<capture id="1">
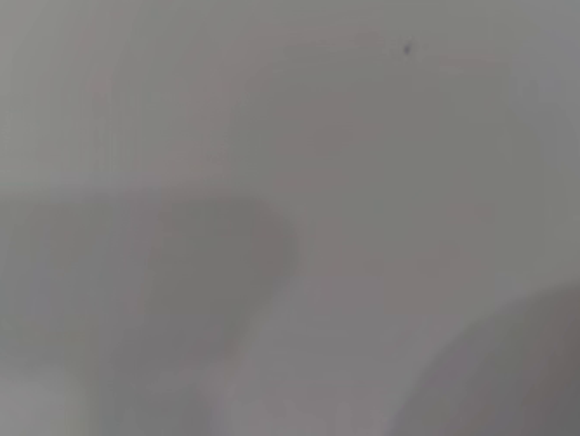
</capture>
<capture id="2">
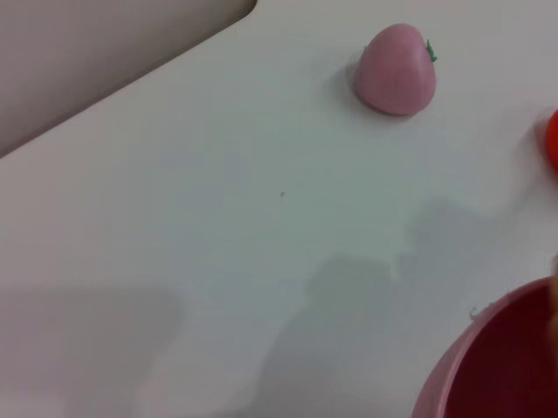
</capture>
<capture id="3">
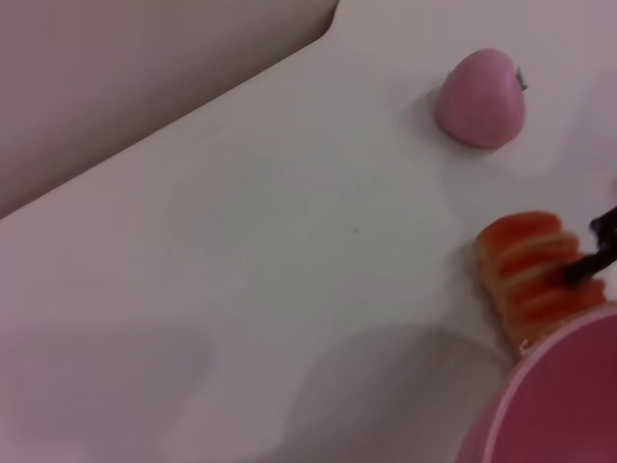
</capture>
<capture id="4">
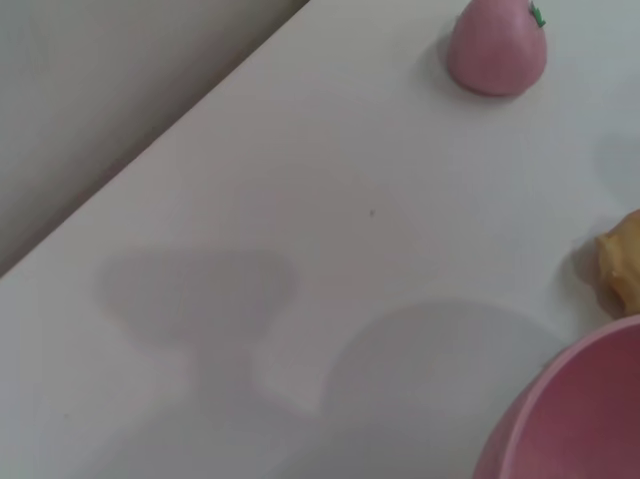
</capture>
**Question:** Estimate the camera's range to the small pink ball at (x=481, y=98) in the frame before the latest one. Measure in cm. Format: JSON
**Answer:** {"result_cm": 39.1}

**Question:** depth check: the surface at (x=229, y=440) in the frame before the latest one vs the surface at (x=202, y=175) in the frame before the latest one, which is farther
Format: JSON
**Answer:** {"result": "surface at (x=202, y=175) in the frame before the latest one"}

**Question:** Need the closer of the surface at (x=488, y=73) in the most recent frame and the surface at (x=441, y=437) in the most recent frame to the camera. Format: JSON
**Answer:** {"result": "surface at (x=441, y=437) in the most recent frame"}

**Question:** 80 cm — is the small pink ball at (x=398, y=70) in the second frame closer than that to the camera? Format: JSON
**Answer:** {"result": true}

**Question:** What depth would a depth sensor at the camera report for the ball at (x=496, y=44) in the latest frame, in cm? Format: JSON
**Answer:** {"result_cm": 36.6}

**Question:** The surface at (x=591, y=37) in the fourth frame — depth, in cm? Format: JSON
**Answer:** {"result_cm": 41.8}

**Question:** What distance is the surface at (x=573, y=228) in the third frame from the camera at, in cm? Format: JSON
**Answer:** {"result_cm": 39.2}

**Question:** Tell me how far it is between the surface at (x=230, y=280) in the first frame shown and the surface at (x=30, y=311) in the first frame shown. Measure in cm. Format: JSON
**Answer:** {"result_cm": 5.8}

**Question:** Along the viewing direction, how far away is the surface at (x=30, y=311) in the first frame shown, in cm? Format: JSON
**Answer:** {"result_cm": 31.7}

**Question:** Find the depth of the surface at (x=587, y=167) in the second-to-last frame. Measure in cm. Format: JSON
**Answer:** {"result_cm": 42.5}

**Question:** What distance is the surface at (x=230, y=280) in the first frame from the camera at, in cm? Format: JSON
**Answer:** {"result_cm": 31.9}

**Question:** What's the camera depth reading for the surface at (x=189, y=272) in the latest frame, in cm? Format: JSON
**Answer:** {"result_cm": 35.0}

